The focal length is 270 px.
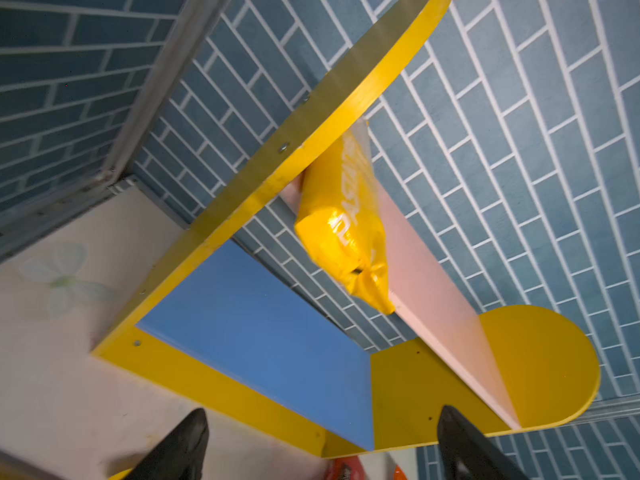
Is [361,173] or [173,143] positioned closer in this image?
[361,173]

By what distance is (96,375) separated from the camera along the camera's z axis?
1.211 feet

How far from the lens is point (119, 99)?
0.44 meters

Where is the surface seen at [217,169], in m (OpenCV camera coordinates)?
(-0.207, -0.129, 0.555)

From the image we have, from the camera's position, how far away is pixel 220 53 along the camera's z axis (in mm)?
450

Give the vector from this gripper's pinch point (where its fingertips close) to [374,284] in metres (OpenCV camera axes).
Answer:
(0.034, -0.032, 0.074)

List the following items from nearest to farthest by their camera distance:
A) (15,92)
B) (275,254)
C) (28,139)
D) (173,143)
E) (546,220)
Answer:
(15,92)
(28,139)
(546,220)
(173,143)
(275,254)

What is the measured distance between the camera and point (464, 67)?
0.40 metres

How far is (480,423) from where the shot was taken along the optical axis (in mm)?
423

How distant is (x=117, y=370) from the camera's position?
389 mm

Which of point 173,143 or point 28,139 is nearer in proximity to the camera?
point 28,139

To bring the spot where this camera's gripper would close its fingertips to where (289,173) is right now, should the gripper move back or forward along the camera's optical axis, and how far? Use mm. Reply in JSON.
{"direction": "forward", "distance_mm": 94}

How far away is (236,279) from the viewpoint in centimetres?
45.3

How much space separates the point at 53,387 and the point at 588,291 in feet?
2.99

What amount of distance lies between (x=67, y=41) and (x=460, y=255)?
64.5 centimetres

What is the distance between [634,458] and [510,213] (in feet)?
2.28

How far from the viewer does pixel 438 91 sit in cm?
42.0

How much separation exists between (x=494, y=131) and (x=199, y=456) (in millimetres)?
517

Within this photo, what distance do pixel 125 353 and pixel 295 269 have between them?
35.8 centimetres

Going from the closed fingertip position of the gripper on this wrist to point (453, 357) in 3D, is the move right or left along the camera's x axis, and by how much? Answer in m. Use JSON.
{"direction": "right", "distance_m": 0.151}

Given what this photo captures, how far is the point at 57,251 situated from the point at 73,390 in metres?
0.20

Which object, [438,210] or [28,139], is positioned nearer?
[28,139]

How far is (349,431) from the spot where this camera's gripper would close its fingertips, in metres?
0.49

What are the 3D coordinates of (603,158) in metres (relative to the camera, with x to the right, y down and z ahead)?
(0.433, -0.115, 0.420)

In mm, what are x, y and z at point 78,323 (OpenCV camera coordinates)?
(-350, 114, 383)

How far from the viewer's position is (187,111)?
1.657 feet

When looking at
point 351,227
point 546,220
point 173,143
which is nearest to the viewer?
point 351,227
